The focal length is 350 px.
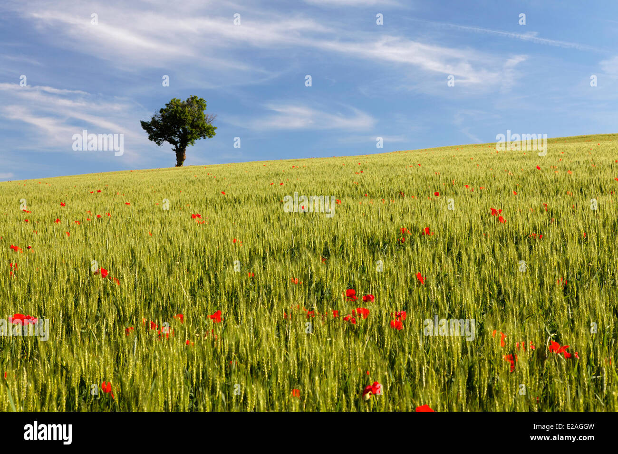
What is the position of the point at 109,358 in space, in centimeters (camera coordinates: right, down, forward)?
(-104, 68, 182)

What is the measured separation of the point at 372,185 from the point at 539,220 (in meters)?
5.21

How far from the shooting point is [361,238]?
4309mm

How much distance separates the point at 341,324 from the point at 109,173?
1632 inches

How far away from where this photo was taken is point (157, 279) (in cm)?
311

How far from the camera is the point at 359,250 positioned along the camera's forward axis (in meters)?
3.75

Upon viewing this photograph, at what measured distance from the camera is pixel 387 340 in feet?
6.50

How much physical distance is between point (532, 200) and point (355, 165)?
13.0 m

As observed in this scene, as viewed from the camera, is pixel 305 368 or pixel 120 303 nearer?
pixel 305 368

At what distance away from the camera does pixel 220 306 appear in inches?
103

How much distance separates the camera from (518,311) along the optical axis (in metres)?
2.36

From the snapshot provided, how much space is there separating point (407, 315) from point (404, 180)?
8387 mm

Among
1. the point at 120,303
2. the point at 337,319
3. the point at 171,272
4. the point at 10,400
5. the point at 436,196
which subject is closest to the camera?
the point at 10,400

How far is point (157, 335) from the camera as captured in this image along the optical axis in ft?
7.12

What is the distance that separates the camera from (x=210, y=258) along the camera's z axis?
3844 mm

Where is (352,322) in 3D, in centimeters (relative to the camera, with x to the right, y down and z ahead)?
(27, 60, 220)

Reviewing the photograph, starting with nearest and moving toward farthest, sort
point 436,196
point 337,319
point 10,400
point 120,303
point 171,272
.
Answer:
point 10,400 < point 337,319 < point 120,303 < point 171,272 < point 436,196

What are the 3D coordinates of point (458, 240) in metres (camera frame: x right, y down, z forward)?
(1.75, 0.15, 4.08)

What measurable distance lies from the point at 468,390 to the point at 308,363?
31.5 inches

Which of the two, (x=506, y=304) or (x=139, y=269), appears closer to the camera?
(x=506, y=304)

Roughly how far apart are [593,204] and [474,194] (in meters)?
2.18

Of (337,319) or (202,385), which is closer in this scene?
(202,385)

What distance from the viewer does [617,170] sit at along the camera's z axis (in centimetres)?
908
